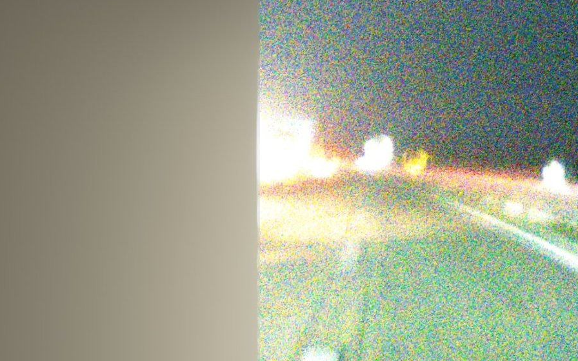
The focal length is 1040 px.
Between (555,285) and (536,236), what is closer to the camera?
(555,285)

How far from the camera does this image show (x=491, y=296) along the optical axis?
1151 centimetres

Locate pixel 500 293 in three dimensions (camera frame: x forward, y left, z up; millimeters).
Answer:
(11882, -2437, -1252)

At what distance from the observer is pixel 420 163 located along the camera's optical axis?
74666mm

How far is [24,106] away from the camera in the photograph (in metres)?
10.3

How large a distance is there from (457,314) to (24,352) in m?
4.12

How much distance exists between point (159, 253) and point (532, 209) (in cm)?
1967

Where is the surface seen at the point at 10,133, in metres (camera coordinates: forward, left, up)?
(10.15, 2.60, 0.43)

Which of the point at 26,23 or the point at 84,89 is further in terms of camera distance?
the point at 26,23

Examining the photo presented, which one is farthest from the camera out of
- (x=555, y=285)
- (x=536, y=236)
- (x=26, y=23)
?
(x=26, y=23)

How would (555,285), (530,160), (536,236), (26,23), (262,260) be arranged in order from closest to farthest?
(555,285)
(262,260)
(536,236)
(530,160)
(26,23)

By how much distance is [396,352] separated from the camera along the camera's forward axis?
8.35 metres

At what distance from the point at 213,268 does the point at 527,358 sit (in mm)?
6029

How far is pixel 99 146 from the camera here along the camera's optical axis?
1012 centimetres

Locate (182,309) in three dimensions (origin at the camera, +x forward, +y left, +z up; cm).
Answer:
(1027, 101, -118)

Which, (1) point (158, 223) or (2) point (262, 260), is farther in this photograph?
(2) point (262, 260)

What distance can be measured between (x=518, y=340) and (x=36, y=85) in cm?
503

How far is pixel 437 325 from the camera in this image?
31.7ft

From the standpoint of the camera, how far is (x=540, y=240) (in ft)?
66.5

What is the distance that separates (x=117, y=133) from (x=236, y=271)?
3.82 m

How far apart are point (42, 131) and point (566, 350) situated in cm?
523

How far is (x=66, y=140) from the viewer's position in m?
10.1

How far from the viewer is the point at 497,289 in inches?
487
